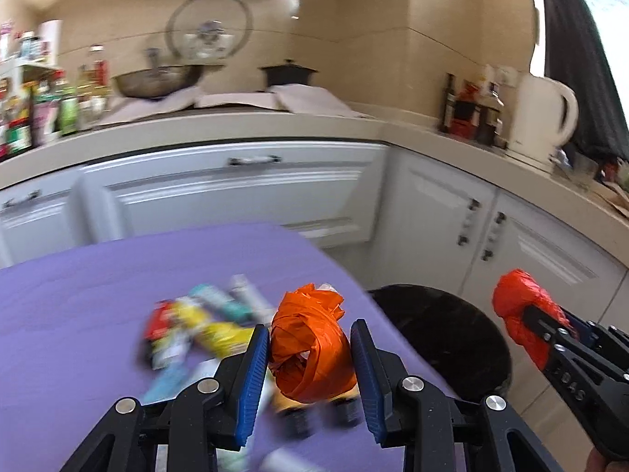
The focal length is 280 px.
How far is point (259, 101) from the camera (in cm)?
63.2
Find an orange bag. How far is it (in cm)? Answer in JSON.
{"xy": [311, 367], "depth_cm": 10.2}
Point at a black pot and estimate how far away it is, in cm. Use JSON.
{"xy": [286, 73], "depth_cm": 77.2}
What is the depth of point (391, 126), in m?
0.71
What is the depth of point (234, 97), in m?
0.60
